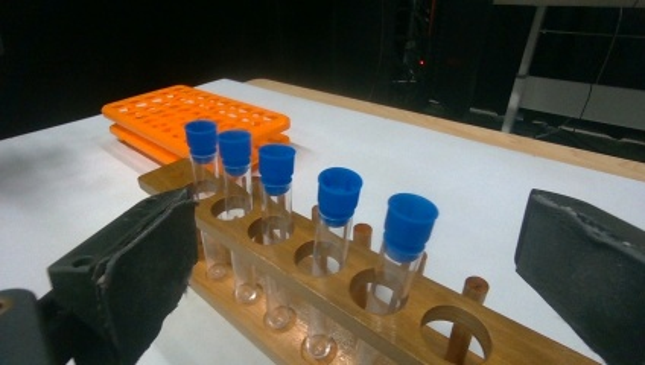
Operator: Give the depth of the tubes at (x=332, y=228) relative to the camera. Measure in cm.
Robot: 12.8
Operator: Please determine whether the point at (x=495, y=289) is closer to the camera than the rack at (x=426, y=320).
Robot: No
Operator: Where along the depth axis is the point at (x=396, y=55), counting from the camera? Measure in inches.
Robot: 77.6
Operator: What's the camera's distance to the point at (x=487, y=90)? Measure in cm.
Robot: 205.9
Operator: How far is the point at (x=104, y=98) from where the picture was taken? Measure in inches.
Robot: 41.6
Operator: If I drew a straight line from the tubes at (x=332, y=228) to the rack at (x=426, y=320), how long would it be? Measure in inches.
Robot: 1.9
